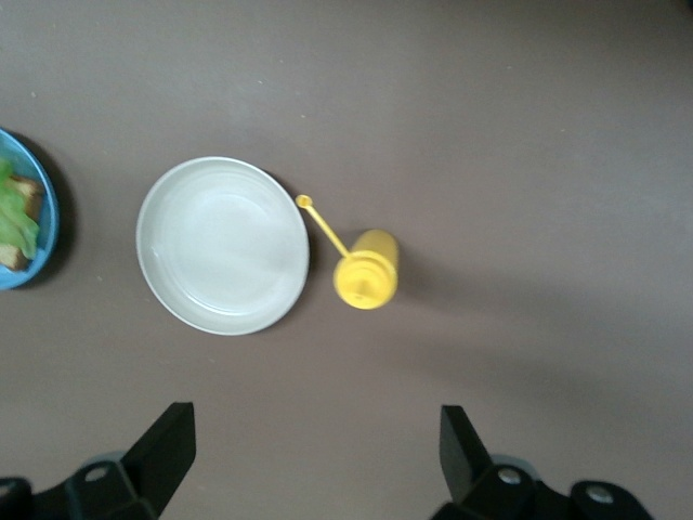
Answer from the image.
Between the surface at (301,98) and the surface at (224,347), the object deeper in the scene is the surface at (224,347).
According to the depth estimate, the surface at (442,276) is eighteen inches from the camera.
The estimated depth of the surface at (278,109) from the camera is eighteen inches.
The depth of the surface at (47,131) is nineteen inches.
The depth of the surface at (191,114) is eighteen inches.
